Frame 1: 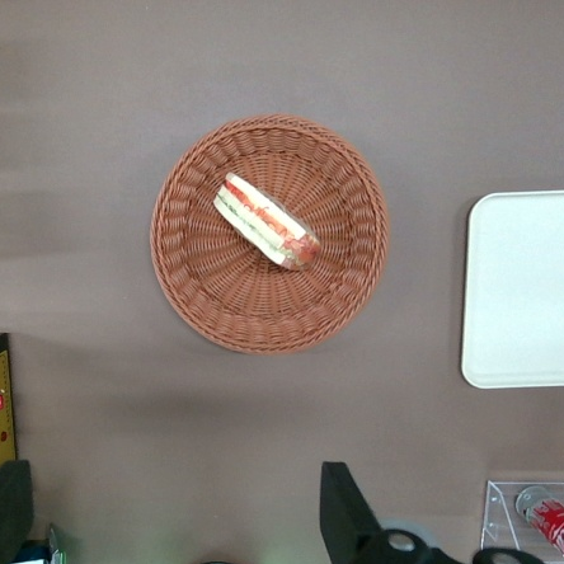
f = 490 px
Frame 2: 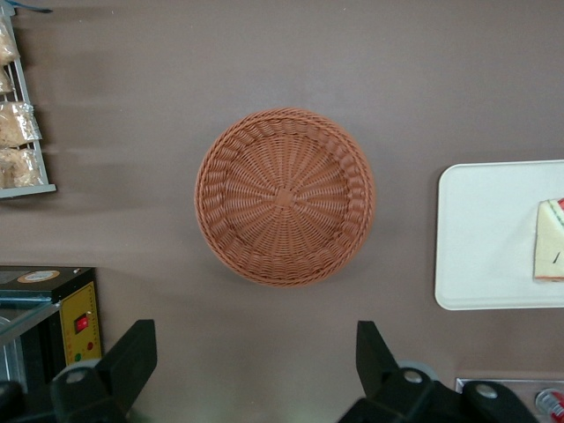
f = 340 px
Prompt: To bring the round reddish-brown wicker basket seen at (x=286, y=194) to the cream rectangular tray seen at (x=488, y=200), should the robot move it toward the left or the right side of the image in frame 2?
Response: right

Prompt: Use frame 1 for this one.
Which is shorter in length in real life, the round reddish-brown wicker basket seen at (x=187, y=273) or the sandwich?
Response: sandwich

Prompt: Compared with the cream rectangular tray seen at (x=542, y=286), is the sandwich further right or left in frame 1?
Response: left

